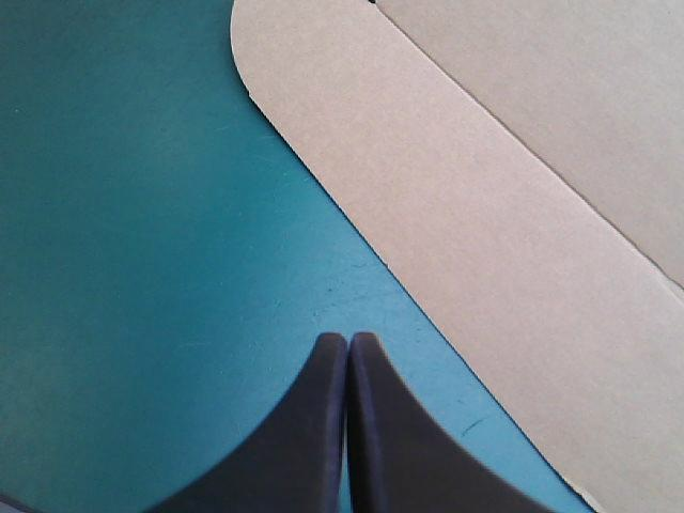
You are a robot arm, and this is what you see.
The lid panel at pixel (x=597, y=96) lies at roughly 332 mm from the camera.
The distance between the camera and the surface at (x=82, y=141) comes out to 323 mm.
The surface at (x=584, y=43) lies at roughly 352 mm from the camera.
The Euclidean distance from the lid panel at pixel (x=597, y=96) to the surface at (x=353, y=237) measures 182 mm.
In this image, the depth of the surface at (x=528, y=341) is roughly 266 mm.
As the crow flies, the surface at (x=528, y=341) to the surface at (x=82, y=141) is 279 mm.
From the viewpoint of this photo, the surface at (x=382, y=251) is 289 mm away.
